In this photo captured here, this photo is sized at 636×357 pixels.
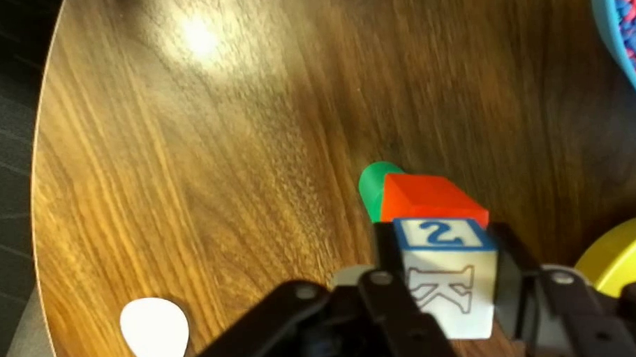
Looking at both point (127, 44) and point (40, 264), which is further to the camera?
point (40, 264)

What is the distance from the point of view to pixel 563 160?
30.2 centimetres

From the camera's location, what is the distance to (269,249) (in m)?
0.308

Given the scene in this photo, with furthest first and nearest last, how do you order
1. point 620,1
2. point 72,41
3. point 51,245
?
point 51,245, point 72,41, point 620,1

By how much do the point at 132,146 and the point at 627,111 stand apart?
28.8 cm

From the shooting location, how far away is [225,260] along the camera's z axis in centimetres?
30.9

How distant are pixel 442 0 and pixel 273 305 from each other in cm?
22.2

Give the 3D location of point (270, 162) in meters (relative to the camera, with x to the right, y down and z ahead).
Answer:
(-0.027, -0.009, 0.297)

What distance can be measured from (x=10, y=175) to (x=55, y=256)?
4.011 ft

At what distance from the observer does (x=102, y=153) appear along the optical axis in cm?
29.3

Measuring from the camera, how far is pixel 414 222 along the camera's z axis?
0.169 metres

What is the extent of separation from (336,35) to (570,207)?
0.578ft

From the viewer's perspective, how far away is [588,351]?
8.9 centimetres

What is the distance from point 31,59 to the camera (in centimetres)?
129.0

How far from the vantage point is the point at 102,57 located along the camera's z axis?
28.2 cm

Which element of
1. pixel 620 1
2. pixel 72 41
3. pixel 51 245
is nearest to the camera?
pixel 620 1

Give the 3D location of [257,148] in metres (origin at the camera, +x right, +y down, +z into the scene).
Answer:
(-0.034, -0.017, 0.295)

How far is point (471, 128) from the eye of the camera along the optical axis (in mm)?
296

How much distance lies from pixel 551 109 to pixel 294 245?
6.77 inches

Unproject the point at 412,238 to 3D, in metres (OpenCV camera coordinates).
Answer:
(0.030, 0.019, 0.157)

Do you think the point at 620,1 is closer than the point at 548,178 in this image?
Yes

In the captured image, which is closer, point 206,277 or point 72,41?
point 72,41

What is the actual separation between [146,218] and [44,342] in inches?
35.56
